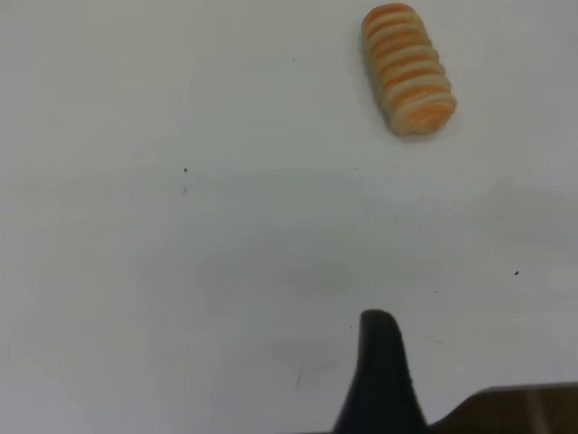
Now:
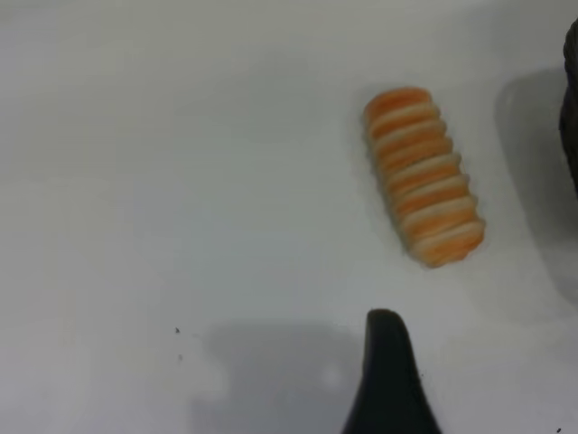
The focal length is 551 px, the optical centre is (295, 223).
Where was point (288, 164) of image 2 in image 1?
[294, 62]
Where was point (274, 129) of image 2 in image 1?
[285, 38]
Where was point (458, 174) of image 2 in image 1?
[435, 61]
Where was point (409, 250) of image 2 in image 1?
[390, 122]
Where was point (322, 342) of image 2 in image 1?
[309, 189]
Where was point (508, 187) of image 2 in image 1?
[479, 92]
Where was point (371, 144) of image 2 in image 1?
[366, 48]
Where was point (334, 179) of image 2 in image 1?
[332, 75]
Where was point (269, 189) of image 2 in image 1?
[276, 78]
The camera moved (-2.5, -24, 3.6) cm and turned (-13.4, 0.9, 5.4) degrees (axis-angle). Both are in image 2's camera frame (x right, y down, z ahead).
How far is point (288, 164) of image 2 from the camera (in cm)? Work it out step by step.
In image 1: (294, 62)
Lens distortion: small
Without the rotation = (294, 62) rotated by (13.4, -0.9, -5.4) degrees = (261, -90)
Disparity in y = -90 − 164 = -254 px
Pixels from centre = -90 − 223 = -313 px
Depth = (focal length × move down − pixels from centre × move ahead) / disparity = (551 × (-24) − (-313) × 3.6) / (-254) = (-13224 − (-1126.8)) / (-254) = -12097.2 / (-254) = 47.6 cm
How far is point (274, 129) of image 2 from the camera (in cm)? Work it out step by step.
In image 1: (285, 38)
Lens distortion: small
Without the rotation = (285, 38) rotated by (13.4, -0.9, -5.4) degrees = (249, -118)
Disparity in y = -118 − 129 = -247 px
Pixels from centre = -118 − 223 = -341 px
Depth = (focal length × move down − pixels from centre × move ahead) / disparity = (551 × (-24) − (-341) × 3.6) / (-247) = (-13224 − (-1227.6)) / (-247) = -11996.4 / (-247) = 48.6 cm
